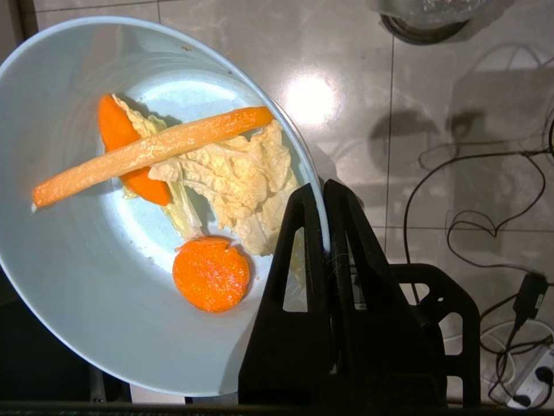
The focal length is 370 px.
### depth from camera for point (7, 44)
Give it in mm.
About 989 mm

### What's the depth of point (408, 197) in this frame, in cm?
About 98.0 cm

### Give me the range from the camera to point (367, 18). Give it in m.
About 0.900 m

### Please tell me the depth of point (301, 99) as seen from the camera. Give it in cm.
About 97.5 cm

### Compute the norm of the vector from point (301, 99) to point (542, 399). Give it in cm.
About 109.4 cm

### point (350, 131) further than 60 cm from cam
Yes

